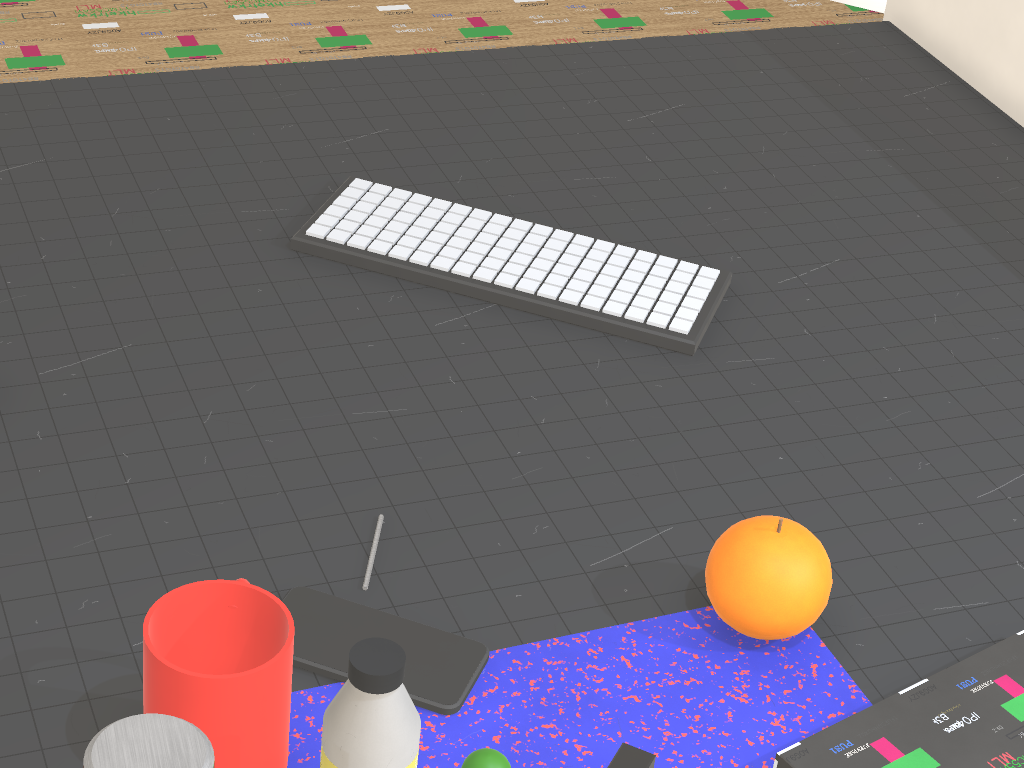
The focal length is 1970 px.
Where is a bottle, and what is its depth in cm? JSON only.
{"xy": [372, 712], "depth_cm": 103.8}
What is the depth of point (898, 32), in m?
2.225
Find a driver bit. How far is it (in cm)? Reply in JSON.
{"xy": [373, 552], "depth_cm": 135.1}
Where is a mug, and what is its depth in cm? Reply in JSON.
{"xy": [223, 645], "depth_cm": 117.6}
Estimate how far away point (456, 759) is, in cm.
119.7
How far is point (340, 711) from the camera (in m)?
1.046
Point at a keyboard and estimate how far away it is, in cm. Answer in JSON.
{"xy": [516, 263], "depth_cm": 167.3}
